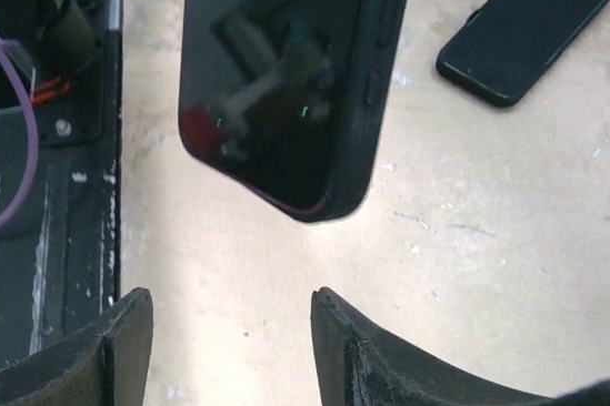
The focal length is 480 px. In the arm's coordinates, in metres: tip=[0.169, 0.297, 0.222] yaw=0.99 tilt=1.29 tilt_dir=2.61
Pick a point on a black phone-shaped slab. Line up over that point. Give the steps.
Black phone-shaped slab: at (288, 33)
Where the gripper would land: (287, 379)
Gap right in the image: about 0.024 m
Gap up in the image: about 0.048 m
Image right, in the arm's axes = (cos(yaw), sin(yaw)) = (cos(0.99), sin(0.99)) = (0.549, 0.836)
Image up, in the arm's axes = (-sin(yaw), cos(yaw)) = (-0.836, 0.549)
Move = gap right * image right + gap up * image up = 0.024 * (0.549, 0.836) + 0.048 * (-0.836, 0.549) = (-0.027, 0.046) m
Target = tip + move = (0.169, 0.297) + (-0.027, 0.046) = (0.142, 0.343) m
Distance to move = sqrt((-0.027)^2 + 0.046^2) = 0.053 m
Lined up before moving (within 0.02 m)? 0.053 >= 0.02, so no
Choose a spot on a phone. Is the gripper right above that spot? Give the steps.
Phone: at (513, 37)
Where the gripper would land: (287, 379)
Gap right in the image: about 0.198 m
Gap up in the image: about 0.264 m
Image right, in the arm's axes = (cos(yaw), sin(yaw)) = (cos(0.99), sin(0.99)) = (0.549, 0.836)
Image up, in the arm's axes = (-sin(yaw), cos(yaw)) = (-0.836, 0.549)
Move = gap right * image right + gap up * image up = 0.198 * (0.549, 0.836) + 0.264 * (-0.836, 0.549) = (-0.112, 0.310) m
Target = tip + move = (0.169, 0.297) + (-0.112, 0.310) = (0.057, 0.607) m
Distance to move = sqrt((-0.112)^2 + 0.310^2) = 0.330 m
Lined up (within 0.02 m)? 0.330 >= 0.02, so no
